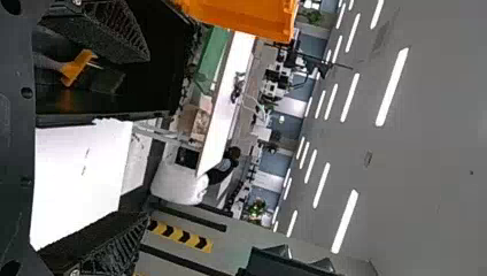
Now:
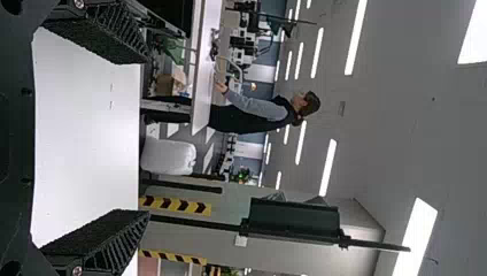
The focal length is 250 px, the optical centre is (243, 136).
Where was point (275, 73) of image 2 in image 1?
[306, 108]
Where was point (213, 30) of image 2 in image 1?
[237, 73]
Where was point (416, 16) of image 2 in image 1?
[458, 79]
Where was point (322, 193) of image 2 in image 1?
[334, 250]
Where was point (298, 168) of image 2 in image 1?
[314, 212]
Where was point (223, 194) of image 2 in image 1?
[227, 233]
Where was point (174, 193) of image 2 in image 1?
[178, 223]
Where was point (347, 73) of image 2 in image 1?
[378, 123]
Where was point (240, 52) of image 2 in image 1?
[273, 85]
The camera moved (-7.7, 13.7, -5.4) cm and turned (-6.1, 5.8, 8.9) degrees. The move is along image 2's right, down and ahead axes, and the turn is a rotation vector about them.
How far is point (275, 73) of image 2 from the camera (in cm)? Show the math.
Match in image 1: (306, 108)
Lens distortion: small
With the camera's turn undone = (306, 108) rotated by (6.1, -5.8, -8.9) degrees = (274, 74)
Parallax in x = 274 − 275 = -1 px, too small to triangulate
Estimated depth ≈ 1103.4 cm
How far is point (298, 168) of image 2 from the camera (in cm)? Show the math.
Match in image 1: (314, 212)
Lens distortion: small
With the camera's turn undone = (314, 212) rotated by (6.1, -5.8, -8.9) degrees = (294, 173)
Parallax in y = 173 − 168 = 5 px, too small to triangulate
Estimated depth ≈ 676.2 cm
